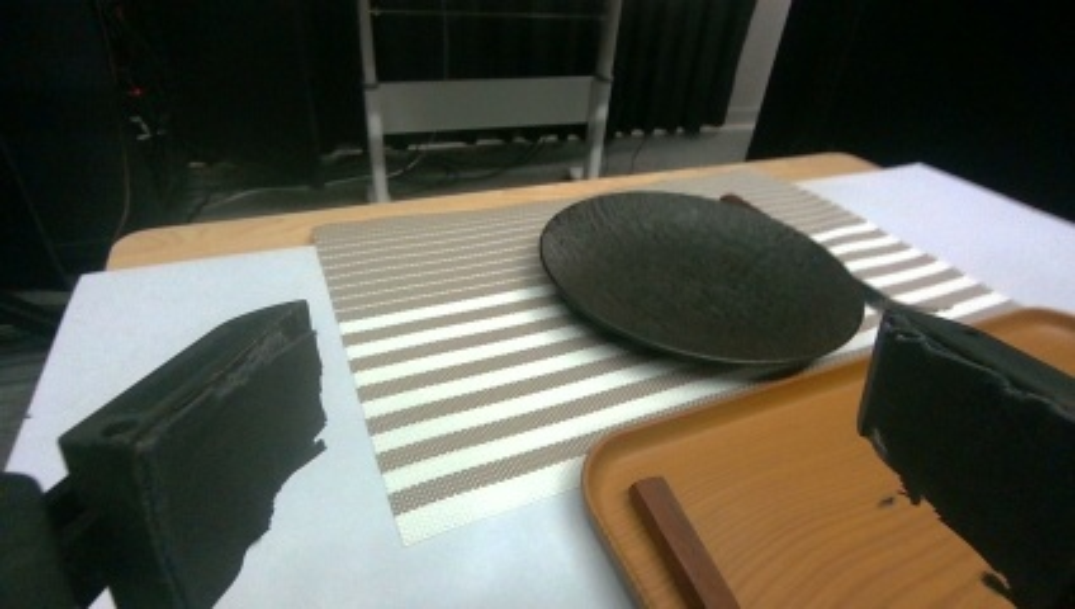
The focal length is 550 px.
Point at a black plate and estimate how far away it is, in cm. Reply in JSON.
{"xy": [680, 270], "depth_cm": 38.2}
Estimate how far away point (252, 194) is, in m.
1.85
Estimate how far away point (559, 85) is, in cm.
185.7
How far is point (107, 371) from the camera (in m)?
0.28
